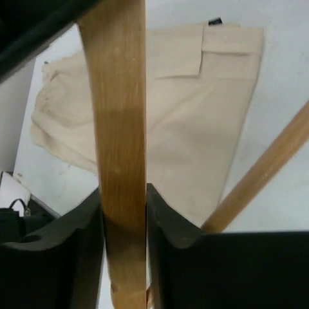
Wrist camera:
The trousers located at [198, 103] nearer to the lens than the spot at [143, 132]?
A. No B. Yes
A
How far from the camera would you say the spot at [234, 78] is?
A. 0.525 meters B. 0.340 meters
B
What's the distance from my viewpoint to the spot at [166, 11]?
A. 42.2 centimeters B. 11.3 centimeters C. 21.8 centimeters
A
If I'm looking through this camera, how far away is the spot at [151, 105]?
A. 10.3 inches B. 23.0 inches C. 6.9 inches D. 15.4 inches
D
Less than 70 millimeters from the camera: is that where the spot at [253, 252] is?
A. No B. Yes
B
